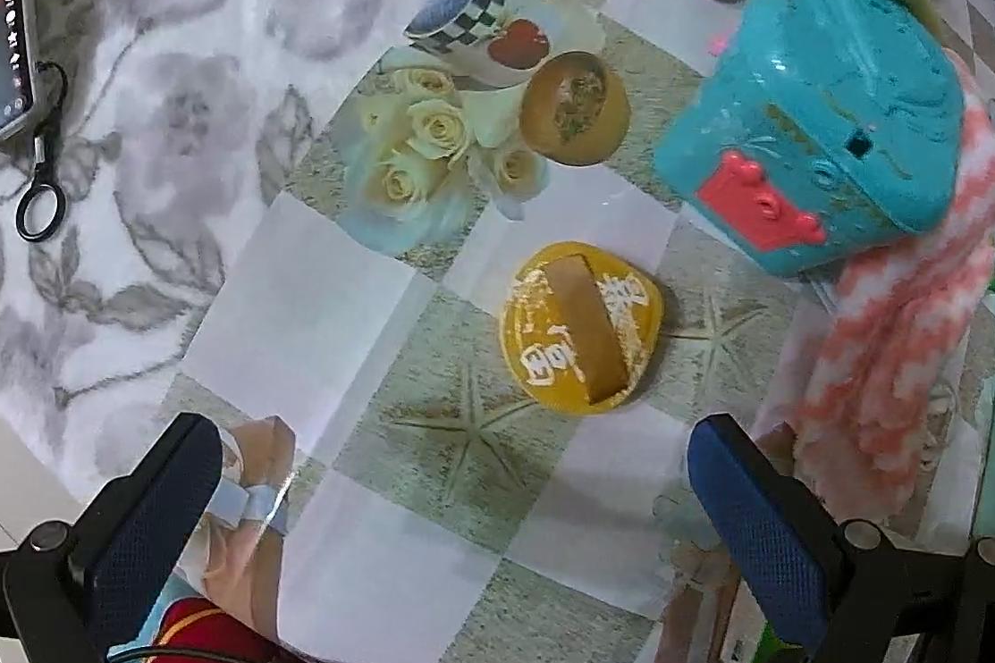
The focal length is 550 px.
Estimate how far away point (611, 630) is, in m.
0.149
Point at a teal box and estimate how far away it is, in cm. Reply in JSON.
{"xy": [820, 140], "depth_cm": 11.1}
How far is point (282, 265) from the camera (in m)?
0.166
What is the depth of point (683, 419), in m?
0.171
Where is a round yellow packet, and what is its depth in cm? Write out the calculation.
Location: (581, 314)
Edge pixels: (548, 407), (607, 253)
Size in the image = √((607 − 548)² + (407 − 253)²) = 165 px
Actual size ≈ 5.0 cm
Distance = focal length × actual size / size in the image = 550 × 5.0 / 165 = 16.7 cm
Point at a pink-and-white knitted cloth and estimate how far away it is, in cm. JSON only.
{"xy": [909, 297], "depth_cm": 14.7}
